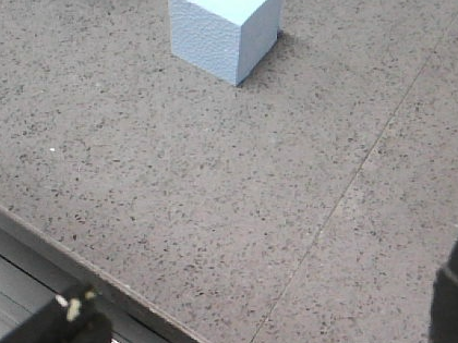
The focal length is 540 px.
Measured along the approach axis, the fingertips are short of the blue block at (224, 4) by 28.1 centimetres.
The alignment correction needed for the blue block at (224, 4) in the end effector's frame is 2.7 centimetres left and 4.7 centimetres up.
